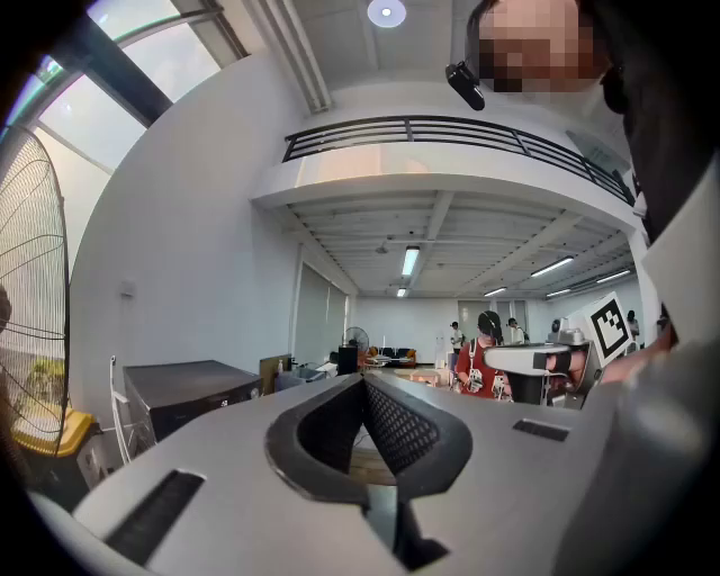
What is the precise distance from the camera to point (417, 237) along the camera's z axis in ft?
8.96

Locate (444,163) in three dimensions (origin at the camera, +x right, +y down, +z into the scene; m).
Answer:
(0.746, -1.120, 1.202)

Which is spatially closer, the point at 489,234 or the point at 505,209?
the point at 505,209

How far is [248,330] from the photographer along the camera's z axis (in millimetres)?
1606

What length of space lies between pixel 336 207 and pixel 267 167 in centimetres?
105.2

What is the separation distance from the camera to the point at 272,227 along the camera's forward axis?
1970mm

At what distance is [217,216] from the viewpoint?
1184 millimetres

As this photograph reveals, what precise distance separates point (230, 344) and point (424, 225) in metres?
2.87

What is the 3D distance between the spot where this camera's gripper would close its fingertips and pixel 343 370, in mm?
3372

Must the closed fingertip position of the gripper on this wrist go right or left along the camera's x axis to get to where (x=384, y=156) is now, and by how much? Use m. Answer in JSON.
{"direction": "right", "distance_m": 0.212}

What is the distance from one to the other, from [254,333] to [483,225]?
3415mm

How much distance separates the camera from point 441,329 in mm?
5397

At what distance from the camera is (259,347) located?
1.76m

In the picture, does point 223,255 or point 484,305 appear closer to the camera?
point 223,255

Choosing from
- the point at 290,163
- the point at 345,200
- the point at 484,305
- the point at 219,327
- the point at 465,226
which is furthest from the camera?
the point at 484,305

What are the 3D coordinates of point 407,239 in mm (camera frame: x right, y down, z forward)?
(816, -881, 2792)

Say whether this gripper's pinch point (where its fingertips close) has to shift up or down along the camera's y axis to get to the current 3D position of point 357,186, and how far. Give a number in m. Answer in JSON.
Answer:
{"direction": "up", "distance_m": 1.016}

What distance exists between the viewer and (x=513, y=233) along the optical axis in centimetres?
216.2

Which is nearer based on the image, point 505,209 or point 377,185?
point 377,185

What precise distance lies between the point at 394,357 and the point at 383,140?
5.67m

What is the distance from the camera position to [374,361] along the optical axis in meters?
4.87

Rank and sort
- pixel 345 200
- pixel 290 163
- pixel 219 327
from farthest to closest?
pixel 345 200
pixel 290 163
pixel 219 327

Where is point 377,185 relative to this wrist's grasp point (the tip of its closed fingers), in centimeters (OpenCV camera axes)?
(14.7, -101.5, 128.8)

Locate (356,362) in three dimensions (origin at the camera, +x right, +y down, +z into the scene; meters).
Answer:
(-0.086, 1.436, 3.183)

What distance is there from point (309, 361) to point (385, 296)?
3.49 meters

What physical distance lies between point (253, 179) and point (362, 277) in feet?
13.04

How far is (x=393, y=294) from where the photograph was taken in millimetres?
5633
